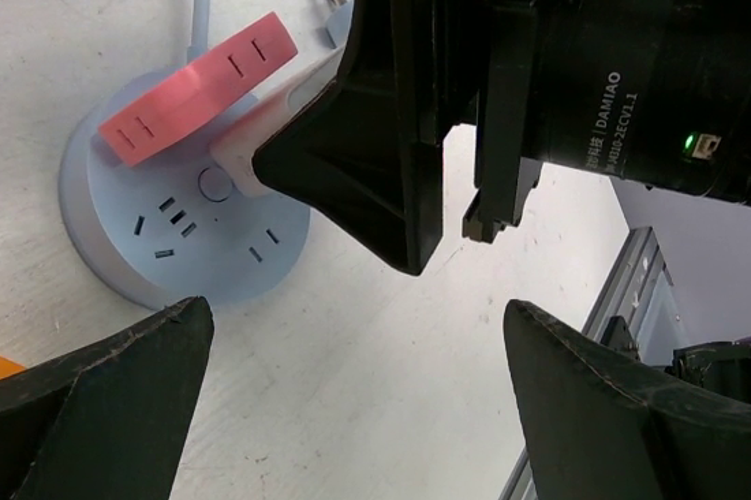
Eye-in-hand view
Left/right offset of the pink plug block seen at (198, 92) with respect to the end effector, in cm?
5.2 to the left
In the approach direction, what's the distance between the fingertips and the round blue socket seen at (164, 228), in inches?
2.3
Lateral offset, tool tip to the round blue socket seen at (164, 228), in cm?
7.8 to the left
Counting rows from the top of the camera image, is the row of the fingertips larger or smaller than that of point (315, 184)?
larger
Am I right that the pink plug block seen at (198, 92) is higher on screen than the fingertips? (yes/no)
yes
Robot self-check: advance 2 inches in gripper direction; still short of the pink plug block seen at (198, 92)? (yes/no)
yes
